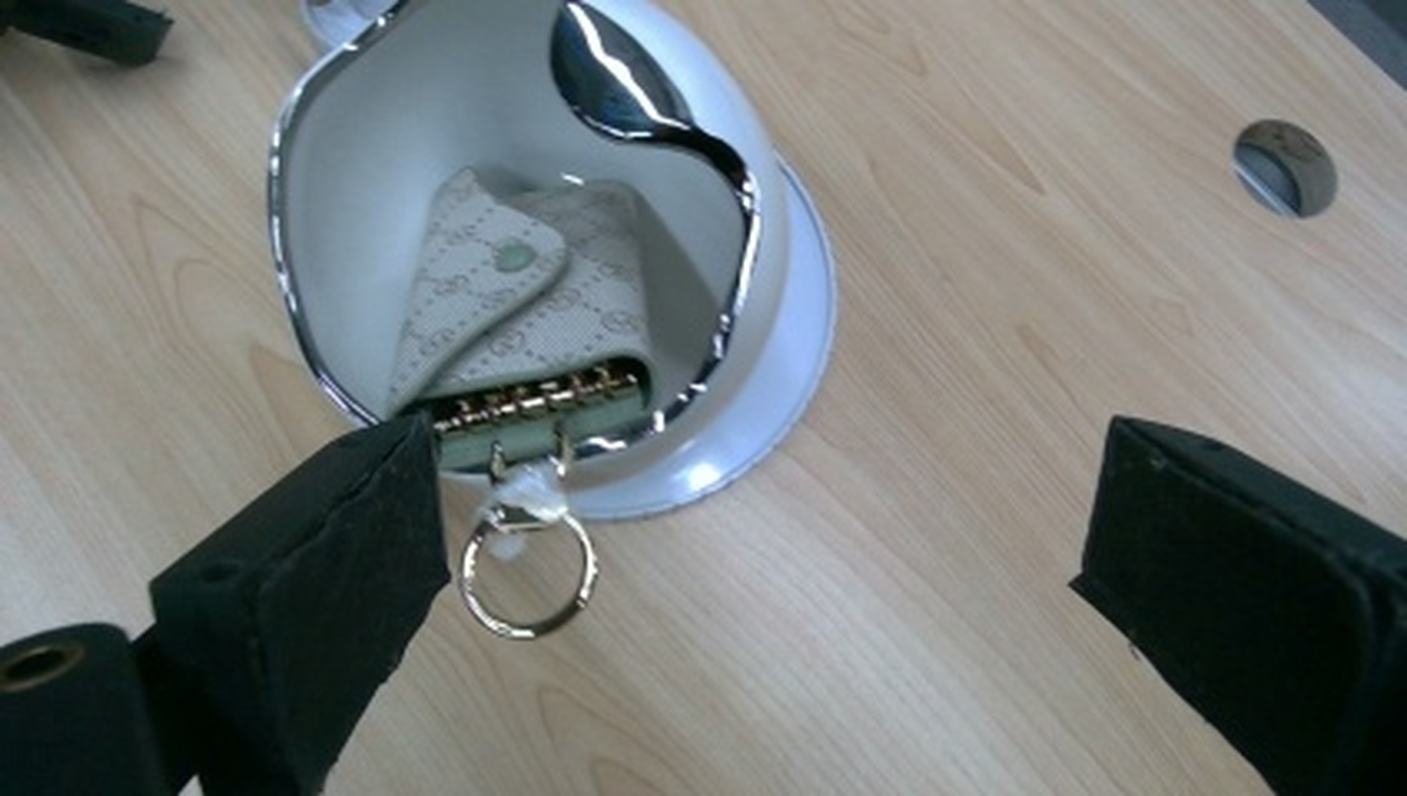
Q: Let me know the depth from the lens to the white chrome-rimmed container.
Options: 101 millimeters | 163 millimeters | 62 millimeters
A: 163 millimeters
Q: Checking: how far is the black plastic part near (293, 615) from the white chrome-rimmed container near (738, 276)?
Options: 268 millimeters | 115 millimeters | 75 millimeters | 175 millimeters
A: 115 millimeters
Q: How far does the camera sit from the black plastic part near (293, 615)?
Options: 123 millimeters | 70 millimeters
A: 70 millimeters
